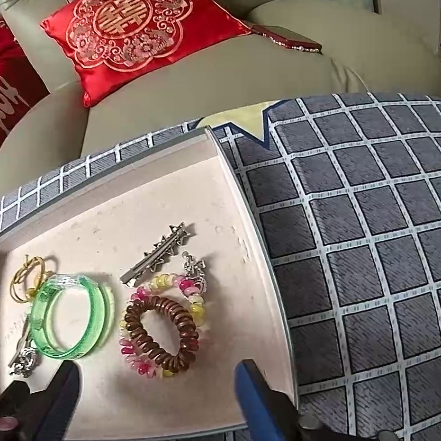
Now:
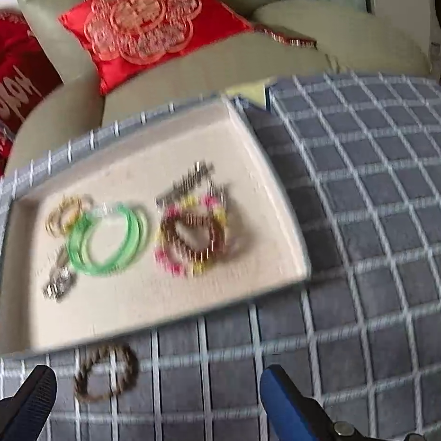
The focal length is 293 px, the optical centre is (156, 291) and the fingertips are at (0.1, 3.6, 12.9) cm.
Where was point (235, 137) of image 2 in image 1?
[222, 187]
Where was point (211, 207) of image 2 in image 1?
[187, 293]
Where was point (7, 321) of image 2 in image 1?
out of view
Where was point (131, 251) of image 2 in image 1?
[96, 338]
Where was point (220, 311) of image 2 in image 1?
[193, 438]
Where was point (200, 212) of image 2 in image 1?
[173, 298]
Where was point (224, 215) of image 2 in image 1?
[201, 305]
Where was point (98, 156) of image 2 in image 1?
[64, 203]
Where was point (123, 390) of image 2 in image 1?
out of view
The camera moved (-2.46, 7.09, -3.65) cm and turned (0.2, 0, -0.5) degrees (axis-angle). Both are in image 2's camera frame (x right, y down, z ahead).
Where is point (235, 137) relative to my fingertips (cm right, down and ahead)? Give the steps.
In image 1: (222, 187)
Lens distortion: too large to triangulate
Depth ~ 25.5 cm
Right of the camera ~ 7.9 cm
Down from the camera ~ -15.4 cm
Offset = (right, down, depth) - fingertips = (7.9, -15.4, 25.5) - (0.1, 3.6, 12.9) = (7.8, -19.0, 12.6) cm
Is that point where the fingertips would close? no
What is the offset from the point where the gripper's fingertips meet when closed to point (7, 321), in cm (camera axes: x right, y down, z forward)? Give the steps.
In image 1: out of view, so can't triangulate
Depth ~ 28.5 cm
Right of the camera ~ -16.0 cm
Down from the camera ~ 3.2 cm
Offset = (right, down, depth) - fingertips = (-16.0, 3.2, 28.5) - (0.1, 3.6, 12.9) = (-16.1, -0.4, 15.6) cm
Is that point where the fingertips would close? no
